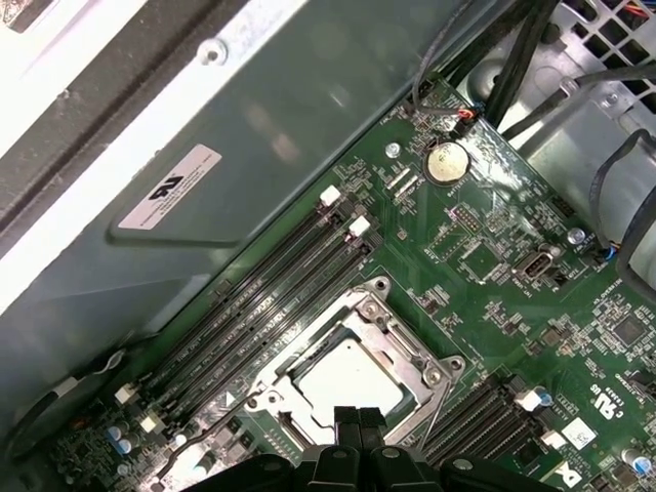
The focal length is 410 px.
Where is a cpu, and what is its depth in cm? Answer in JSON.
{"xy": [344, 380], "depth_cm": 20.6}
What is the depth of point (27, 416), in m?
0.17
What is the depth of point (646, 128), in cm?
21.0
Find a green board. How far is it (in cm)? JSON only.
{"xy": [492, 256], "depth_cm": 20.5}
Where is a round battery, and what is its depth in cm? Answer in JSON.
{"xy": [446, 161], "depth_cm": 20.2}
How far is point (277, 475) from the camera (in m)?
0.09
